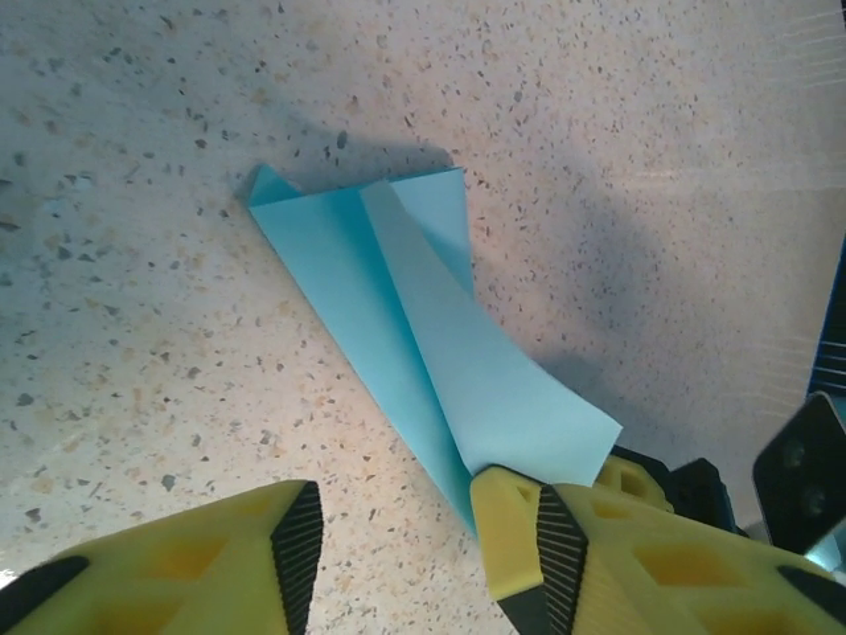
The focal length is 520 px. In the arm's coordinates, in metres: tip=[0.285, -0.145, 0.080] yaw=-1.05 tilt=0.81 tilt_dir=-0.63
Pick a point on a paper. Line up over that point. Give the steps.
Paper: at (377, 254)
Where the gripper would land: (254, 406)
Gap right in the image: about 0.039 m
Gap up in the image: about 0.042 m
Image right, in the arm's axes = (cos(yaw), sin(yaw)) = (cos(-1.05), sin(-1.05)) = (0.498, -0.867)
Image up, in the arm's axes = (-sin(yaw), cos(yaw)) = (0.867, 0.498)
Move = gap right * image right + gap up * image up = 0.039 * (0.498, -0.867) + 0.042 * (0.867, 0.498) = (0.056, -0.013) m
Target = tip + move = (0.285, -0.145) + (0.056, -0.013) = (0.341, -0.158) m
Distance to move = sqrt(0.056^2 + (-0.013)^2) = 0.057 m
Lined up before moving (within 0.02 m)? 0.057 >= 0.02, so no
